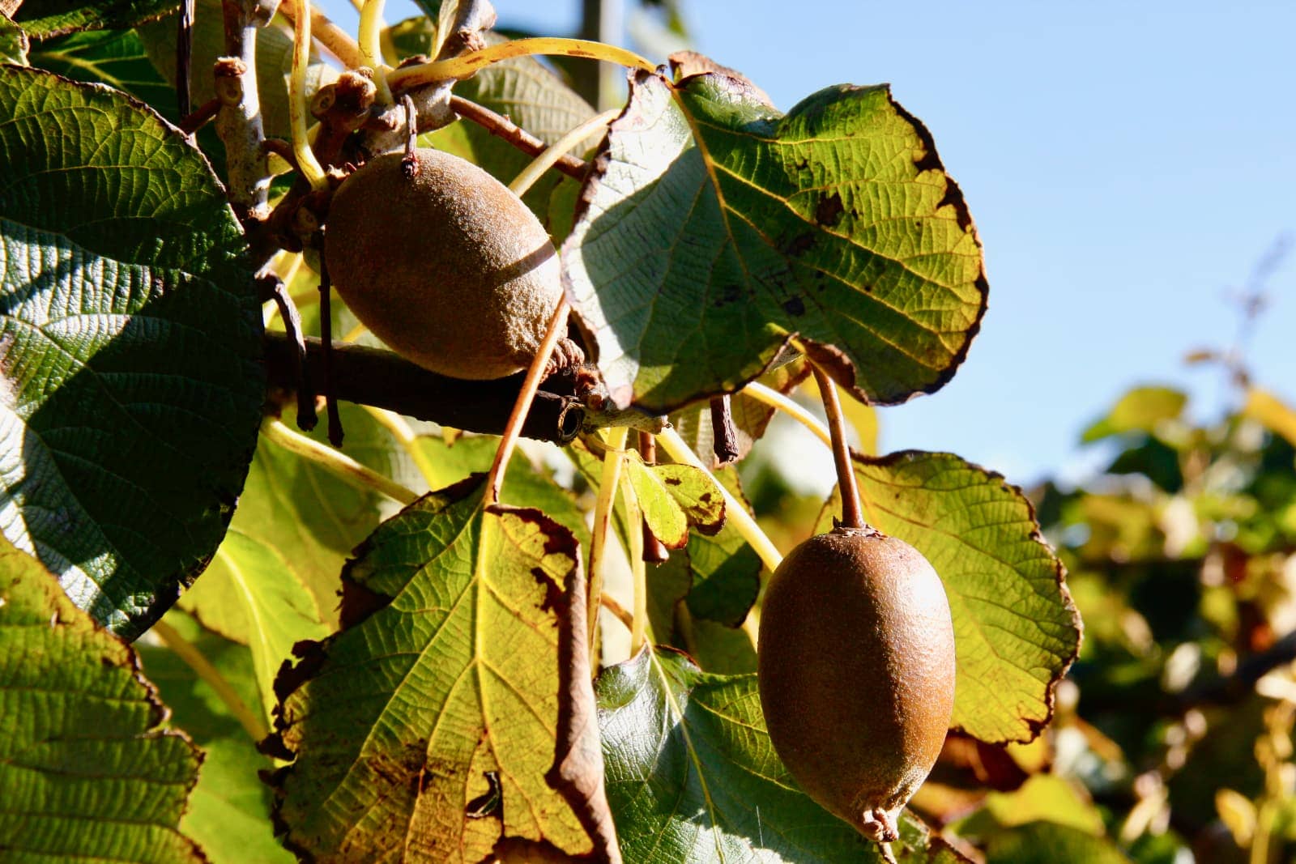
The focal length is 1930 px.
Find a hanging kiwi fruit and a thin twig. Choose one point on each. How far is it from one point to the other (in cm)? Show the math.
Hanging kiwi fruit: at (859, 661), depth: about 41.2 cm
Thin twig: at (428, 390), depth: about 44.1 cm
Offset across the image: about 11.2 cm
Depth offset = 44.1 - 41.2 = 2.9 cm
Distance = sqrt(offset across the image^2 + depth offset^2) = sqrt(11.2^2 + 2.9^2) = 11.6 cm
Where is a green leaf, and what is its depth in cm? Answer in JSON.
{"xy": [773, 244], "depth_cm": 42.1}
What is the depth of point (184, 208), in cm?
41.4
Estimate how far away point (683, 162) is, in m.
0.424
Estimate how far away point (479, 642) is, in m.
0.414
